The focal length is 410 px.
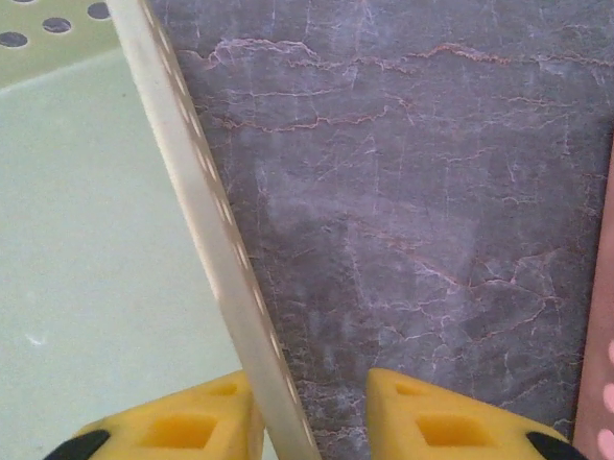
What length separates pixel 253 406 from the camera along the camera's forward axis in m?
0.075

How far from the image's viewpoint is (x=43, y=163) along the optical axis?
149 millimetres

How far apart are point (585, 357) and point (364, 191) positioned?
101 millimetres

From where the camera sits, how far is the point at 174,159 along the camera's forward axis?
0.219 feet

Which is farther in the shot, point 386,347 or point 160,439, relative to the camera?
point 386,347

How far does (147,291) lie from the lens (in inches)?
5.83

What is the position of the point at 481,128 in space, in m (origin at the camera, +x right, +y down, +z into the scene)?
(0.066, -0.038, 0.153)

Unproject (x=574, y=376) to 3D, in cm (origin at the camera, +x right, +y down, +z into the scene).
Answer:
(10.1, 5.5, 15.0)

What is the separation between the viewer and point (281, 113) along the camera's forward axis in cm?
15.0

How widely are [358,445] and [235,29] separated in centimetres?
16.0

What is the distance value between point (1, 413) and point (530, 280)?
0.200 m

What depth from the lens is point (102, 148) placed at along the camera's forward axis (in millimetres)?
149

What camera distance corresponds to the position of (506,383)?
0.490 feet

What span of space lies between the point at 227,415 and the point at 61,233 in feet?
0.374

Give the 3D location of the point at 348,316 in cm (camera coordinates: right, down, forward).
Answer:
(1.5, 3.2, 15.0)

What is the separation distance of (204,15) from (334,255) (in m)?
0.101

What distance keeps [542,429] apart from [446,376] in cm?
8.9

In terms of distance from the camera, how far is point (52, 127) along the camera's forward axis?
5.89 inches

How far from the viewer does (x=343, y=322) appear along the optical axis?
15.0cm

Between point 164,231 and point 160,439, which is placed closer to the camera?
point 160,439
